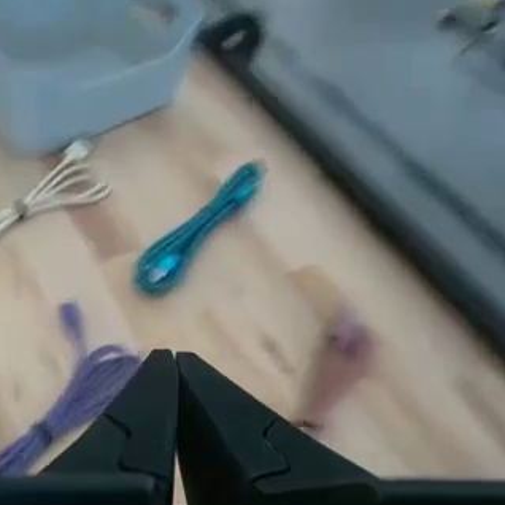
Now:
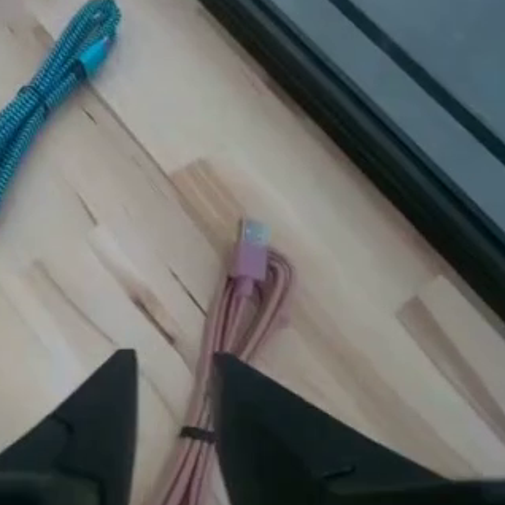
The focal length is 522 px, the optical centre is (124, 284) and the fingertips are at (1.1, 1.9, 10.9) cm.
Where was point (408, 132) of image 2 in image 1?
[463, 259]
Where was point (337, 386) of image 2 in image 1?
[403, 418]
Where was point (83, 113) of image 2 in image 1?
[238, 226]
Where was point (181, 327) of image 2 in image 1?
[295, 365]
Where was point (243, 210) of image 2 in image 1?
[341, 300]
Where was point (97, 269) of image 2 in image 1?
[243, 320]
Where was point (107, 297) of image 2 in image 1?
[248, 338]
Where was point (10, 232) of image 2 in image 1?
[189, 290]
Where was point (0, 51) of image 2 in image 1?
[185, 187]
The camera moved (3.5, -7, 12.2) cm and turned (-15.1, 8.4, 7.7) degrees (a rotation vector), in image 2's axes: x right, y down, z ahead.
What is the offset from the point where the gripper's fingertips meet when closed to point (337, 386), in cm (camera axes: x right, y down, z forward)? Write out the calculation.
Match in image 1: (403, 418)
Lens distortion: small
Corrected for the turn = (403, 418) rotated by (15.1, -8.4, -7.7) degrees = (311, 244)
Disparity in y = 244 - 386 = -142 px
Pixels from centre = 244 - 284 = -40 px
Depth = (focal length · move down - pixels from centre · move ahead) / disparity = (522 · (-7) - (-40) · 12.2) / (-142) = (-3654 - (-488)) / (-142) = -3166 / (-142) = 22.3 cm
Right of the camera = (x - centre x) · depth / focal length = (337 - 124) · 22.3 / 522 = 9.1 cm
Down from the camera = (y - centre y) · depth / focal length = (386 - 284) · 22.3 / 522 = 4.4 cm
From the fingertips = (right, down, depth) - fingertips = (9.1, 4.4, 22.3) - (1.1, 1.9, 10.9) = (8.0, 2.5, 11.4) cm
Is that point where the fingertips would close? no
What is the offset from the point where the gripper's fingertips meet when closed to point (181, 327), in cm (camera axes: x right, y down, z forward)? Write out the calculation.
Match in image 1: (295, 365)
Lens distortion: small
Corrected for the turn = (295, 365) rotated by (15.1, -8.4, -7.7) degrees = (213, 209)
Disparity in y = 209 - 327 = -118 px
Pixels from centre = 209 - 284 = -75 px
Depth = (focal length · move down - pixels from centre · move ahead) / disparity = (522 · (-7) - (-75) · 12.2) / (-118) = (-3654 - (-915)) / (-118) = -2739 / (-118) = 23.2 cm
Right of the camera = (x - centre x) · depth / focal length = (181 - 124) · 23.2 / 522 = 2.5 cm
Down from the camera = (y - centre y) · depth / focal length = (327 - 284) · 23.2 / 522 = 1.9 cm
From the fingertips = (right, down, depth) - fingertips = (2.5, 1.9, 23.2) - (1.1, 1.9, 10.9) = (1.4, 0.0, 12.3) cm
Is that point where the fingertips would close? no
